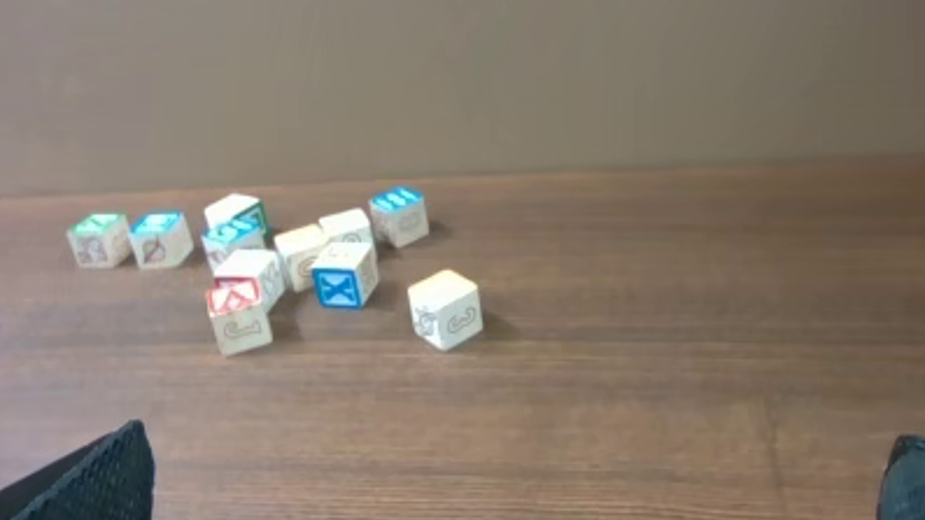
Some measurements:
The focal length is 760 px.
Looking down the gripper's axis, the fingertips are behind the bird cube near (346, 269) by 33 centimeters.
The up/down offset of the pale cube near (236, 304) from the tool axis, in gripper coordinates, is 17 centimeters down.
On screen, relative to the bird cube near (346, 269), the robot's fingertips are lower.
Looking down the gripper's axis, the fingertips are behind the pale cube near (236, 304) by 30 centimeters.
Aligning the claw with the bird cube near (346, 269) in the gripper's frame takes 11 centimeters left and 16 centimeters down.
